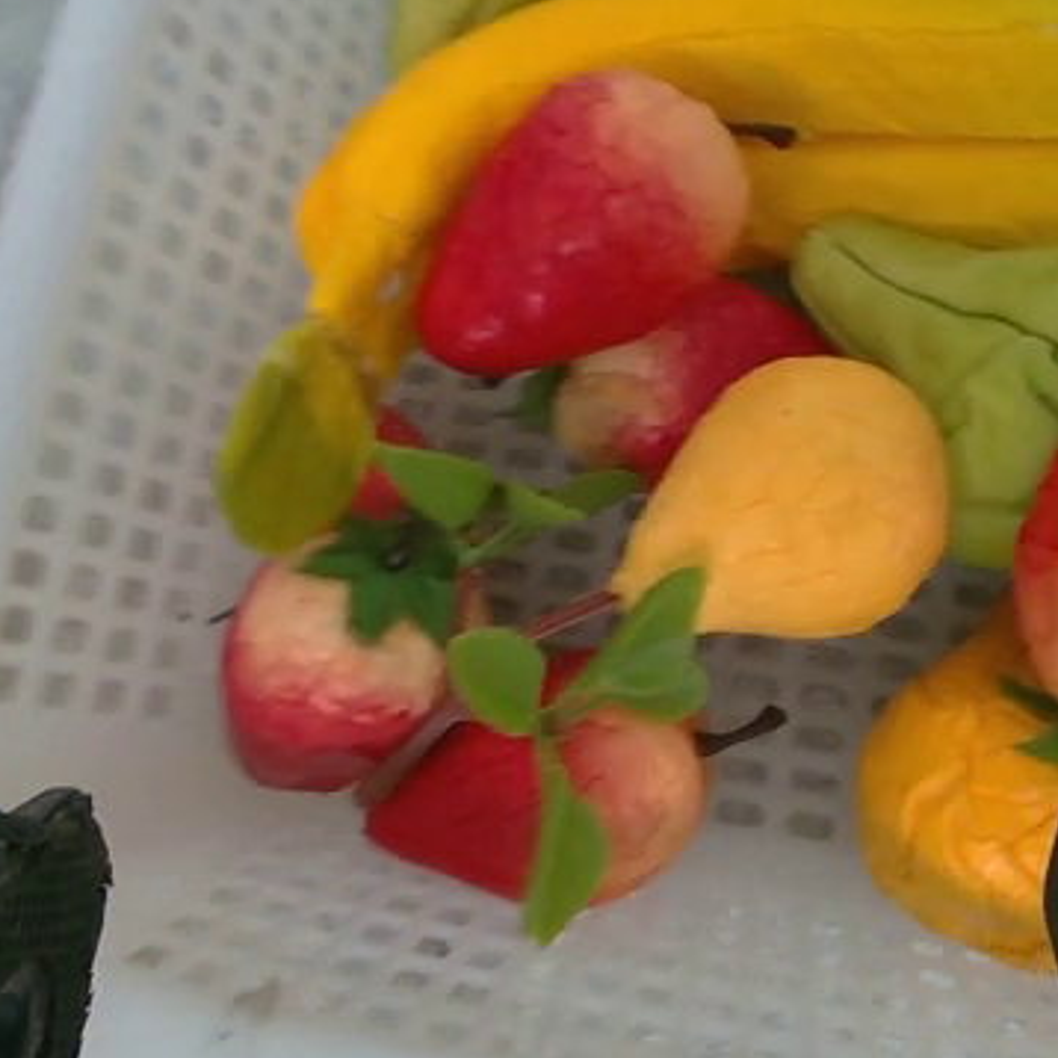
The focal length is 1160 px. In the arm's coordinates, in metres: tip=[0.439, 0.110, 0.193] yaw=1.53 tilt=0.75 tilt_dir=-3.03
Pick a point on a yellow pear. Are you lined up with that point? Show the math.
Yellow pear: pixel (808, 500)
Where the gripper would land if it went straight down: (672, 804)
Error right in the image: about 0.027 m
Error up in the image: about 0.051 m
Image right, in the arm's axes = (cos(yaw), sin(yaw)) = (cos(1.53), sin(1.53)) = (0.041, 0.999)
Image up, in the arm's axes = (-sin(yaw), cos(yaw)) = (-0.999, 0.041)
Move = error right * image right + error up * image up = 0.027 * (0.041, 0.999) + 0.051 * (-0.999, 0.041) = (-0.050, 0.029) m
Goal = tip + move = (0.439, 0.110) + (-0.050, 0.029) = (0.389, 0.139) m
Length of the move = sqrt((-0.050)^2 + 0.029^2) = 0.058 m
Lined up (within 0.02 m)? 0.058 >= 0.02, so no
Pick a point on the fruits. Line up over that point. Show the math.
Fruits: pixel (778, 394)
Where the gripper would land if it went straight down: (672, 804)
Error right in the image: about 0.023 m
Error up in the image: about 0.070 m
Image right, in the arm's axes = (cos(yaw), sin(yaw)) = (cos(1.53), sin(1.53)) = (0.041, 0.999)
Image up, in the arm's axes = (-sin(yaw), cos(yaw)) = (-0.999, 0.041)
Move = error right * image right + error up * image up = 0.023 * (0.041, 0.999) + 0.070 * (-0.999, 0.041) = (-0.069, 0.026) m
Goal = tip + move = (0.439, 0.110) + (-0.069, 0.026) = (0.370, 0.136) m
Length of the move = sqrt((-0.069)^2 + 0.026^2) = 0.074 m
Lined up before the move (within 0.02 m)? 0.074 >= 0.02, so no
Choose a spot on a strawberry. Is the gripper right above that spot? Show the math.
Strawberry: pixel (586, 220)
Where the gripper would land if it went straight down: (672, 804)
Error right in the image: about -0.011 m
Error up in the image: about 0.106 m
Image right, in the arm's axes = (cos(yaw), sin(yaw)) = (cos(1.53), sin(1.53)) = (0.041, 0.999)
Image up, in the arm's axes = (-sin(yaw), cos(yaw)) = (-0.999, 0.041)
Move = error right * image right + error up * image up = -0.011 * (0.041, 0.999) + 0.106 * (-0.999, 0.041) = (-0.106, -0.007) m
Goal = tip + move = (0.439, 0.110) + (-0.106, -0.007) = (0.333, 0.103) m
Length of the move = sqrt((-0.106)^2 + (-0.007)^2) = 0.106 m
Lined up (within 0.02 m)? 0.106 >= 0.02, so no
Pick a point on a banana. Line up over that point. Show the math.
Banana: pixel (778, 48)
Where the gripper would land if it went straight down: (672, 804)
Error right in the image: about 0.027 m
Error up in the image: about 0.149 m
Image right, in the arm's axes = (cos(yaw), sin(yaw)) = (cos(1.53), sin(1.53)) = (0.041, 0.999)
Image up, in the arm's axes = (-sin(yaw), cos(yaw)) = (-0.999, 0.041)
Move = error right * image right + error up * image up = 0.027 * (0.041, 0.999) + 0.149 * (-0.999, 0.041) = (-0.148, 0.033) m
Goal = tip + move = (0.439, 0.110) + (-0.148, 0.033) = (0.291, 0.143) m
Length of the move = sqrt((-0.148)^2 + 0.033^2) = 0.152 m
Lined up before the move (within 0.02 m)? 0.152 >= 0.02, so no
